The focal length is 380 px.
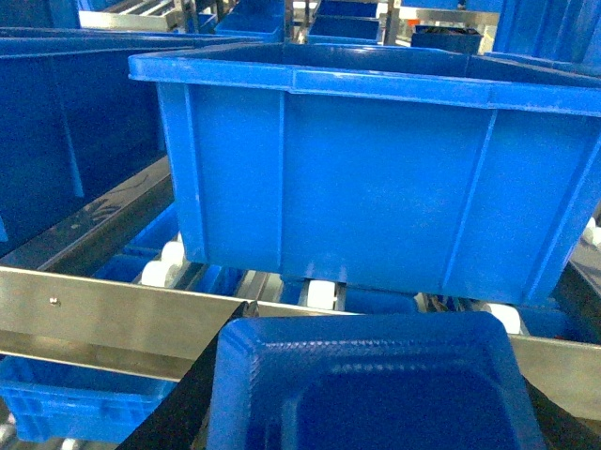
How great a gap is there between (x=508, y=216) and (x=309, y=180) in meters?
0.144

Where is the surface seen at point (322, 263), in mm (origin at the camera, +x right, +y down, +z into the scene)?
(10, 24, 309)

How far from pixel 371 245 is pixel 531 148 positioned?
12.5cm

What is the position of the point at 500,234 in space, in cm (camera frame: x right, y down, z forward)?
(13.9, 0.0, 27.8)

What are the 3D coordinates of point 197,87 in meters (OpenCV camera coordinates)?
(-0.073, -0.096, 0.248)

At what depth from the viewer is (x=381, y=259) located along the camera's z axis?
299mm

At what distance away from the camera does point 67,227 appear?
34.3 centimetres

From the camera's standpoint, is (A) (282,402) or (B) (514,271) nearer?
(A) (282,402)

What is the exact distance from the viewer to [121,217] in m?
0.366

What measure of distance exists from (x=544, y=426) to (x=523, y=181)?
226 mm

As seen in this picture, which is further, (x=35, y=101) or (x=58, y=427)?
(x=58, y=427)

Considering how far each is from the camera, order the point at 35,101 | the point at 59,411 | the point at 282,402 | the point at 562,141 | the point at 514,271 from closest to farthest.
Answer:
the point at 282,402, the point at 562,141, the point at 514,271, the point at 35,101, the point at 59,411

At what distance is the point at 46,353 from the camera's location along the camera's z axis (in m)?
0.324

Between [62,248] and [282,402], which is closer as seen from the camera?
[282,402]

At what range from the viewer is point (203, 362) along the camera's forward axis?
82mm

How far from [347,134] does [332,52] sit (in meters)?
0.448

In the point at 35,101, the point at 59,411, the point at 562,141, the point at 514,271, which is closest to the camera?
the point at 562,141

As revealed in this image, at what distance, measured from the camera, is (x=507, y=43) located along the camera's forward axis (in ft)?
2.842

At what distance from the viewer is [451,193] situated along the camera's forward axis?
0.265 meters

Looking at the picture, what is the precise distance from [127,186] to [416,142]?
1.022ft

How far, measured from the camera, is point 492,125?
235 millimetres

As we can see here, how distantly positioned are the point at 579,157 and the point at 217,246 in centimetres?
26.6

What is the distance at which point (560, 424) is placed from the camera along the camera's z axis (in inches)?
2.62
